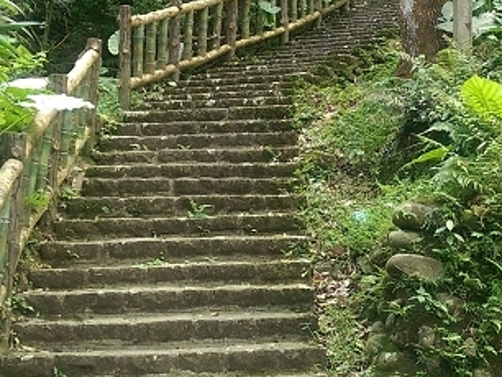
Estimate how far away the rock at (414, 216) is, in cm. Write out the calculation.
Opposite edges: (392, 216), (434, 216)
Actual size ≈ 24.9 cm
Apparent size = 434 − 392 = 42 px
Focal length ≈ 790 px
Depth = focal length × actual size / apparent size = 790 × 24.9 / 42 = 468.4 cm
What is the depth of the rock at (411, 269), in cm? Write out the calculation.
Opposite edges: (387, 261), (444, 273)
Actual size ≈ 32.8 cm
Apparent size = √((444 − 387)² + (273 − 261)²) = 58 px
Depth = focal length × actual size / apparent size = 790 × 32.8 / 58 = 446.8 cm
